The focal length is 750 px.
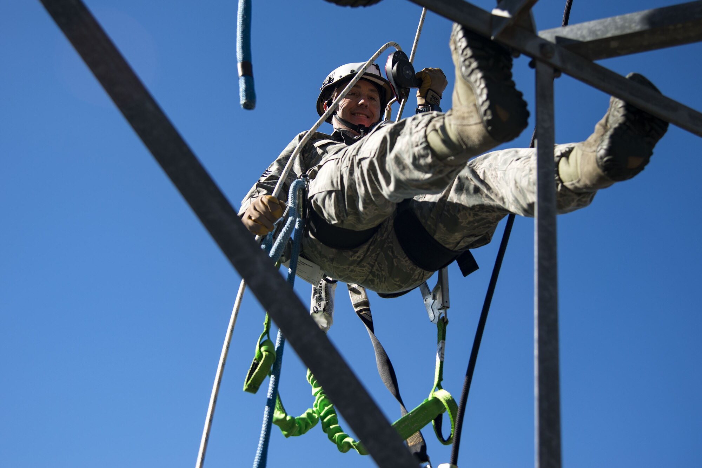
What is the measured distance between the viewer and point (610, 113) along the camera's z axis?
7.36 feet

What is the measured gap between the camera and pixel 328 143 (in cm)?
410

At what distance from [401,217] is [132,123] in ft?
6.61

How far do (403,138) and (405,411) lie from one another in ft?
6.34

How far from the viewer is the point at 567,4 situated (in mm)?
3525

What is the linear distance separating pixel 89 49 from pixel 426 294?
265cm

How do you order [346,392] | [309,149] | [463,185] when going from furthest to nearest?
[309,149] → [463,185] → [346,392]

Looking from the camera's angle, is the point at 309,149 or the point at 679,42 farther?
the point at 309,149

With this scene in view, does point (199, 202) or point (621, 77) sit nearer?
point (199, 202)

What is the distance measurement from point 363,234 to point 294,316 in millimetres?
1968

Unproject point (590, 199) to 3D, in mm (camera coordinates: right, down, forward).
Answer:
(821, -117, 2578)

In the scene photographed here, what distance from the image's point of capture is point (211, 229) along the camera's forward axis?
165 centimetres

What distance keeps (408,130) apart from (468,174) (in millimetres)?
567

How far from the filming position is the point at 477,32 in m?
2.00

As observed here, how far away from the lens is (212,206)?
1651mm

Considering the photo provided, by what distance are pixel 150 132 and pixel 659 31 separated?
1326 millimetres

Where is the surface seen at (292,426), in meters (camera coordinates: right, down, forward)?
(-0.27, 0.90, 3.51)

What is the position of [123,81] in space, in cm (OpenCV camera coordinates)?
(-51, -34, 169)

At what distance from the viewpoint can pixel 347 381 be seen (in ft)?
5.25

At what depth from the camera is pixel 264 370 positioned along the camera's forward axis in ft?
9.78

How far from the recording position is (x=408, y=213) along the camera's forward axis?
3500 mm

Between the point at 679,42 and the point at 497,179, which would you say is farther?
the point at 497,179

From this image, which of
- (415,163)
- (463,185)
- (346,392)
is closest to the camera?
(346,392)
